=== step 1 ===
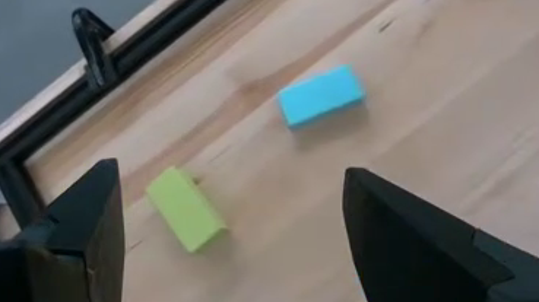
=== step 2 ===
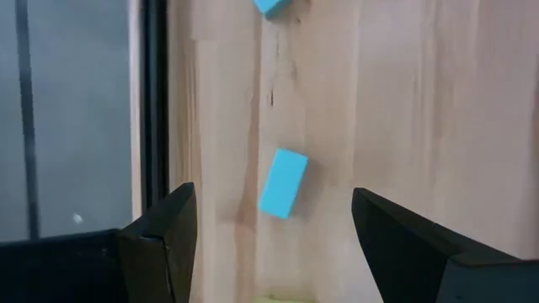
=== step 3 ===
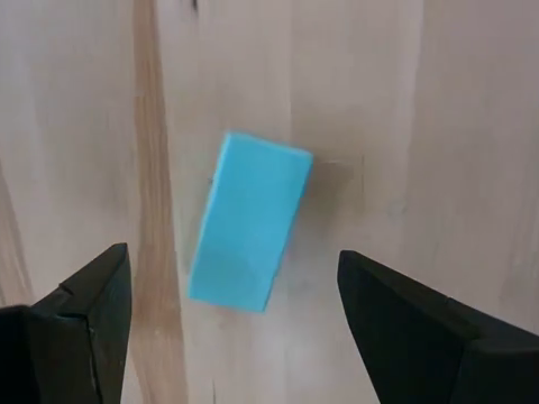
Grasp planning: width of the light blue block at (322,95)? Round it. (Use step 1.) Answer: I'd say 3 cm.
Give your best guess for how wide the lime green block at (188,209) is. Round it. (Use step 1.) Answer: 4 cm
